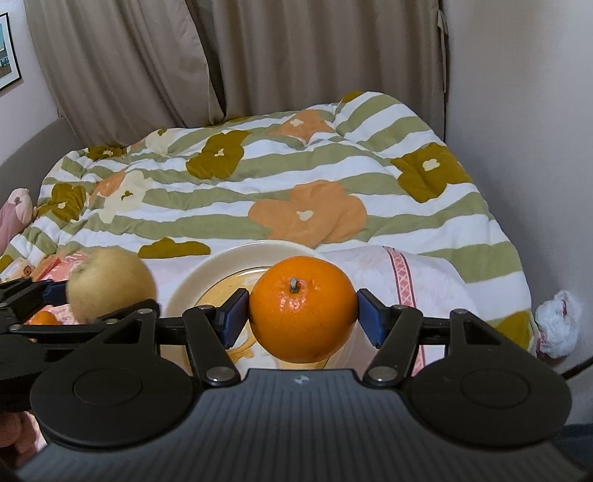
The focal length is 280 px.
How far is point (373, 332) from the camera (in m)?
0.104
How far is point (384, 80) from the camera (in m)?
1.094
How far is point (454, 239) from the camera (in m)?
0.477
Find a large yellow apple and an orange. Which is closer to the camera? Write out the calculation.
Large yellow apple: at (112, 280), depth ≈ 14.3 cm
Orange: at (303, 307), depth ≈ 11.5 cm
Comparison: 11.5 < 14.3
Closer: orange
